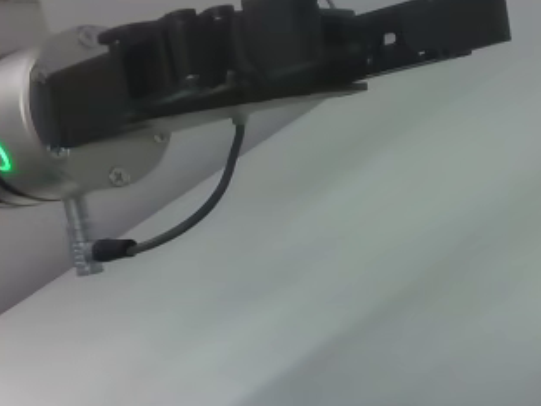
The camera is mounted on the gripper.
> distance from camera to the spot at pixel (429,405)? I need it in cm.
Around 45.3 centimetres.
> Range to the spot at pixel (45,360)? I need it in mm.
Maybe 721 millimetres.
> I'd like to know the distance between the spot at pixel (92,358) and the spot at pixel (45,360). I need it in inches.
~2.1 inches
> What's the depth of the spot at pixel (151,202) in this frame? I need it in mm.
Maybe 869 millimetres.
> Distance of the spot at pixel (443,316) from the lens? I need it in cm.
Roughly 50.6 centimetres from the viewpoint.
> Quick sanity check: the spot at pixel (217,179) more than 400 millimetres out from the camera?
Yep
